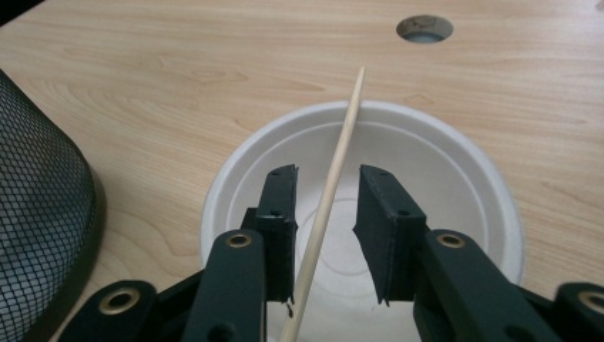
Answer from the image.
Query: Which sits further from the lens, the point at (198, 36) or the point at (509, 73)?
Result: The point at (198, 36)
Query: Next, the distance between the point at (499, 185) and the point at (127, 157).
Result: 25.0 cm
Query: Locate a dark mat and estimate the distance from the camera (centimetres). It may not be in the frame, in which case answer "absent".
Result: absent
